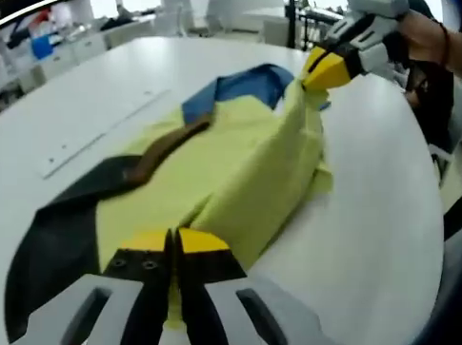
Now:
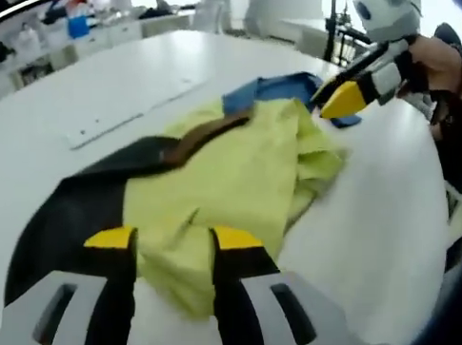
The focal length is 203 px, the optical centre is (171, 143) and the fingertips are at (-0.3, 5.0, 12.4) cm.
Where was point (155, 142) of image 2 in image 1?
[117, 161]
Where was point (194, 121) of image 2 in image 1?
[155, 134]
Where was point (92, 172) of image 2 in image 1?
[62, 200]
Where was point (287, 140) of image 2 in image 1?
[252, 138]
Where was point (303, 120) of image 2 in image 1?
[266, 116]
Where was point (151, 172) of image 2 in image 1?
[118, 192]
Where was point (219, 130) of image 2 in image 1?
[180, 140]
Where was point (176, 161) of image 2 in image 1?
[140, 178]
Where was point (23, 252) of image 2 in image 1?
[15, 286]
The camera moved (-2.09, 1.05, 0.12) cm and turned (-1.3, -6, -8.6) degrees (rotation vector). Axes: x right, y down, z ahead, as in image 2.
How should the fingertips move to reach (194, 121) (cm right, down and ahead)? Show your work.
Match in image 1: (155, 134)
Lens distortion: small
Without the rotation = (155, 134) rotated by (1.3, 6, 8.6) degrees = (178, 129)
Shift in x = 178 − 194 = -16 px
Pixels from centre = 178 − 171 = 7 px
Depth = (focal length × move right − pixels from centre × move ahead) ÷ shift = (203 × (-2.09) − 7 × 0.12) ÷ (-16) = (-424.27 − 0.84) ÷ (-16) = -425.11 ÷ (-16) = 26.6 cm
Right of the camera = (x − centre x) × depth ÷ focal length = (194 − 171) × 26.6 ÷ 203 = 3.0 cm
Down from the camera = (y − centre y) × depth ÷ focal length = (121 − 143) × 26.6 ÷ 203 = -2.9 cm
Offset = (right, down, depth) − fingertips = (3.0, -2.9, 26.6) − (-0.3, 5.0, 12.4) = (3.3, -7.9, 14.2) cm
Between the fingers? no
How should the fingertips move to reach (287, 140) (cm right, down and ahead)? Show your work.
Match in image 1: (252, 138)
Lens distortion: too large to triangulate
Estimated depth ≈ 21.3 cm
Right of the camera ≈ 13.8 cm
Down from the camera ≈ -0.4 cm
Offset = (right, down, depth) − fingertips = (13.8, -0.4, 21.3) − (-0.3, 5.0, 12.4) = (14.1, -5.4, 8.9) cm
Between the fingers? no
